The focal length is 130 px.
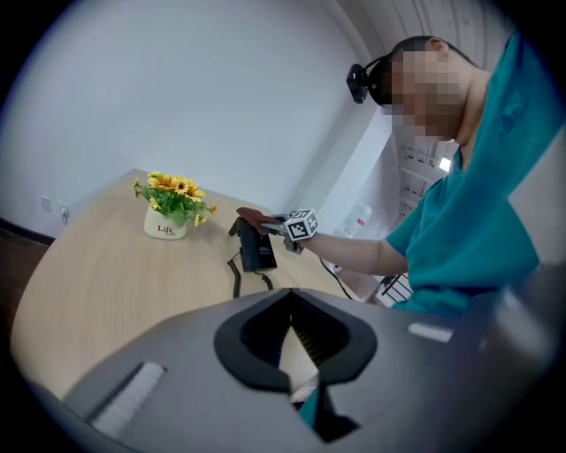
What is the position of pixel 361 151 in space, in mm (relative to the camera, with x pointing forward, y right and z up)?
(1045, 697, 677)

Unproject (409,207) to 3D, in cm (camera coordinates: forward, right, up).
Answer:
(379.3, 445.7, 64.0)

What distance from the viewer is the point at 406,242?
279 mm

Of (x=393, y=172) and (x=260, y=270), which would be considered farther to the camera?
(x=393, y=172)

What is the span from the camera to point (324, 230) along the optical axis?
1.364 m

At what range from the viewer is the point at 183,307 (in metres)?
0.197

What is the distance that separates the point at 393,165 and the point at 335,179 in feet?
7.013

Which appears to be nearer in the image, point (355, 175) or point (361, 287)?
point (355, 175)

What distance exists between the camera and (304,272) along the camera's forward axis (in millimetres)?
543

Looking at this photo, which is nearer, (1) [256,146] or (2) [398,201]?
(1) [256,146]

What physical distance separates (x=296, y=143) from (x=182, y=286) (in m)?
1.091

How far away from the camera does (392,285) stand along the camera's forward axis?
244.7cm

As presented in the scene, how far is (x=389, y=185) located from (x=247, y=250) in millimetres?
3300

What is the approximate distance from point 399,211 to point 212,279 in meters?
5.734

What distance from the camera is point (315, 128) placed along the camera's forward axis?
3.096ft

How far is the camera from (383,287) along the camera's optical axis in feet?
8.561

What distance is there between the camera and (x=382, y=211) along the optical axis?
9.874 feet

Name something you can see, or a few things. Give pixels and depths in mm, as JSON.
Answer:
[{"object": "phone", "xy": [259, 251], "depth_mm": 426}, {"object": "cloth", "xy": [249, 216], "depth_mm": 465}]
